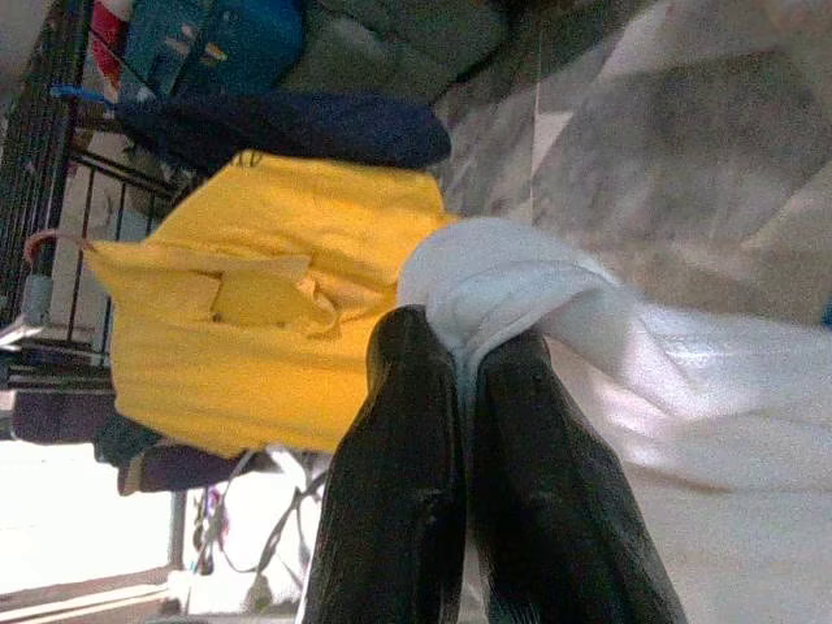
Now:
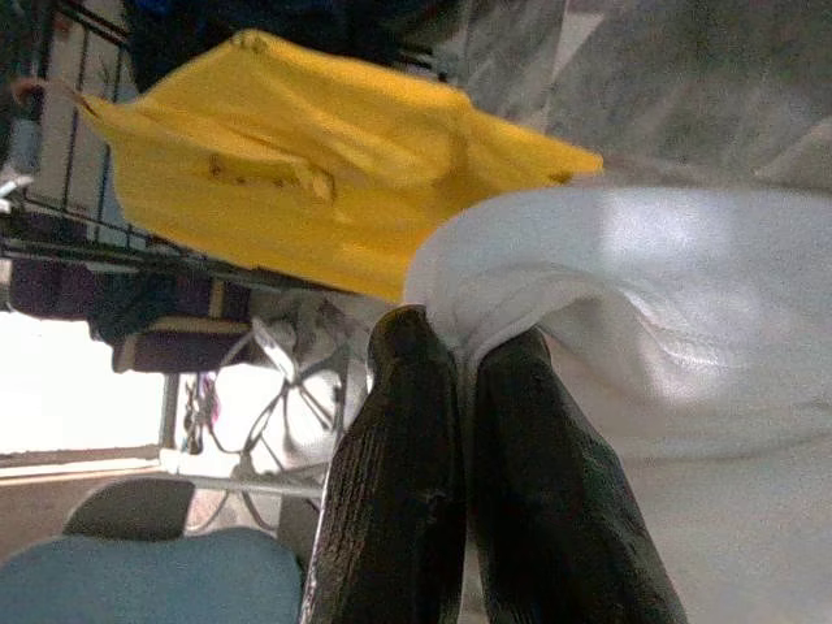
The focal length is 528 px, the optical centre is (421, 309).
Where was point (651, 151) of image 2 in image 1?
[637, 231]
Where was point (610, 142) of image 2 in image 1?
[596, 226]
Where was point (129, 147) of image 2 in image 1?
[132, 282]
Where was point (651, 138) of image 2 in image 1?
[636, 219]
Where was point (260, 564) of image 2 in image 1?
out of view
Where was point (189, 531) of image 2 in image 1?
out of view
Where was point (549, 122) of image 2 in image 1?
[535, 212]
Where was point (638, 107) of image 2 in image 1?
[618, 191]
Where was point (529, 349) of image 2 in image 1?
on the gripper
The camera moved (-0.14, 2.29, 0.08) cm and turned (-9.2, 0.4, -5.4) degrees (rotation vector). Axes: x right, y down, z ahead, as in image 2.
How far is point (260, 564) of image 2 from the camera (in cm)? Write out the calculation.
In image 1: out of view, so can't triangulate
Depth ~ 81.5 cm
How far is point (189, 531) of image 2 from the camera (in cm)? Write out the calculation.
In image 1: out of view, so can't triangulate
Depth ~ 88.5 cm
